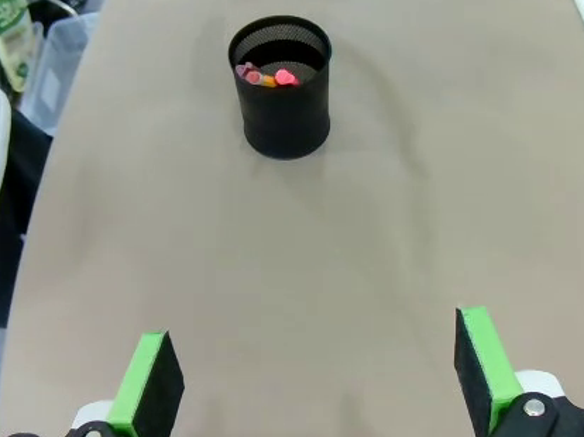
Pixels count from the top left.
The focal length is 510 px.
What's the distance to the pen holder located at (285,117) from the camera position?
[A] 18.5 centimetres
[B] 27.5 centimetres
[C] 12.4 centimetres
[D] 40.9 centimetres
D

Find the true width of the pen holder located at (285,117).
[A] 7.2 centimetres
[B] 0.7 centimetres
[C] 1.5 centimetres
[D] 3.3 centimetres
A

What is the maximum extent of the pen holder located at (285,117)?
[A] 27.2 centimetres
[B] 12.5 centimetres
[C] 59.3 centimetres
[D] 5.8 centimetres
B

